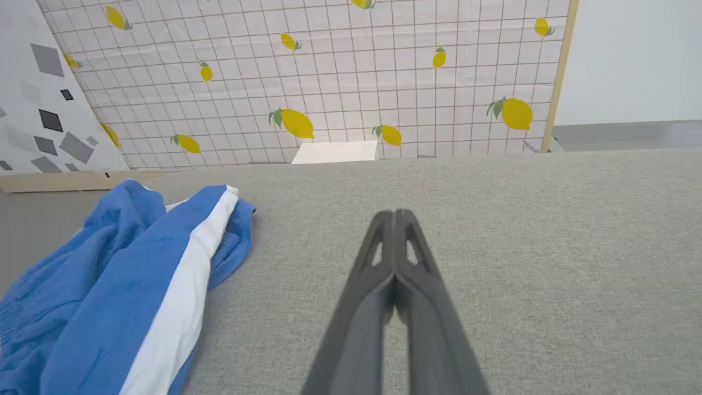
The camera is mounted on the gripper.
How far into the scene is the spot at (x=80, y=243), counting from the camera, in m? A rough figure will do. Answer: Approx. 0.30 meters.
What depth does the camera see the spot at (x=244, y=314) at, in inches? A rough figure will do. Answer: Approx. 11 inches.
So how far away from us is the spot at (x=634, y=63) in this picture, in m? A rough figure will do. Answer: Approx. 0.91 meters.
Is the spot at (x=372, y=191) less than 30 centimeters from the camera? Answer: Nope.
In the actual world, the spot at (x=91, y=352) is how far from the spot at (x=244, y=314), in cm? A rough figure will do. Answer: Approx. 10 centimeters.
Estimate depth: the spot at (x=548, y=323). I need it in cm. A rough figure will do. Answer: Approx. 23 centimeters.
